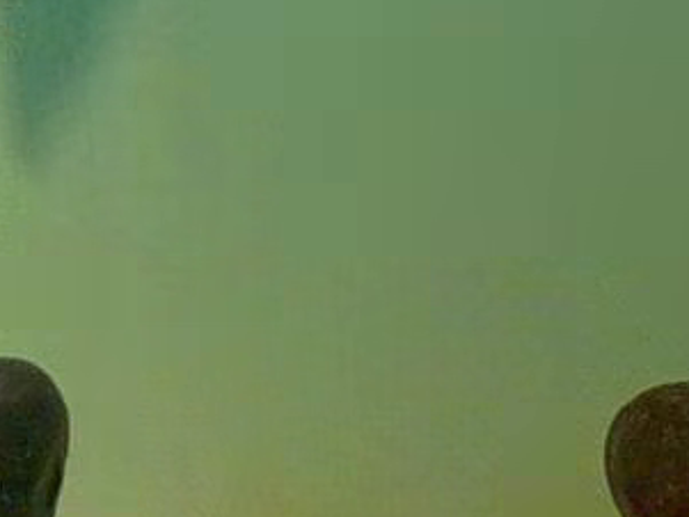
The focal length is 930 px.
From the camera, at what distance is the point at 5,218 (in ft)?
0.647

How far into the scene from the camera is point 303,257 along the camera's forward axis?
0.188 m

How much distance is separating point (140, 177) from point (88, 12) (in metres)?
0.033

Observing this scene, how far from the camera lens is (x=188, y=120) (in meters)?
0.178

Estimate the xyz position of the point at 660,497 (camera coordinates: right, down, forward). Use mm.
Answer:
(32, 24, 93)

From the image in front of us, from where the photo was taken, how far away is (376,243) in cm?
18.5

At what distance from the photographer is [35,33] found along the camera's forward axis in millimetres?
175

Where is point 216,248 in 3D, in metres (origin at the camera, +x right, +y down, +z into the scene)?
(-0.027, -0.002, 0.191)

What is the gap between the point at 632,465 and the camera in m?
0.098

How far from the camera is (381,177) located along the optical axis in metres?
0.178

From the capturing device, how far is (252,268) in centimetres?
19.2

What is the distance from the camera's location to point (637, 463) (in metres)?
0.097

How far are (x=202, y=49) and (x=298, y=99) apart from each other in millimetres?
20

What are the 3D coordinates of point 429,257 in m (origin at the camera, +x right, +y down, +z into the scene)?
(0.017, 0.000, 0.184)
